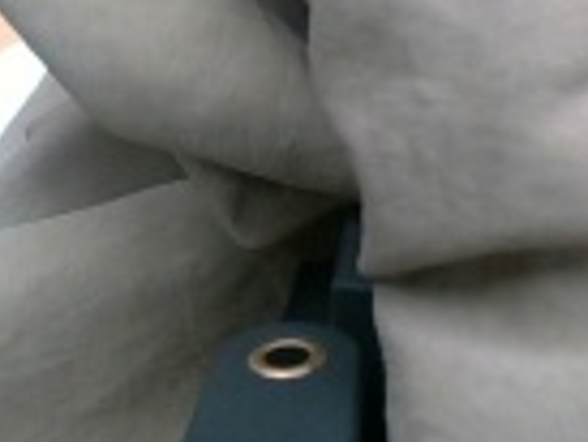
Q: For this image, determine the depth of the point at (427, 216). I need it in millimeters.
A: ~73 millimeters
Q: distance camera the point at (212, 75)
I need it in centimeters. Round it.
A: ~10 centimeters
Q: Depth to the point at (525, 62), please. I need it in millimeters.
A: ~68 millimeters
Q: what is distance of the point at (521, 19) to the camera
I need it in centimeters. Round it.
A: ~7 centimeters
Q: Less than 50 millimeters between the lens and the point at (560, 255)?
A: No
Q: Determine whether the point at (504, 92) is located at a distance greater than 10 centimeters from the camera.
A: No
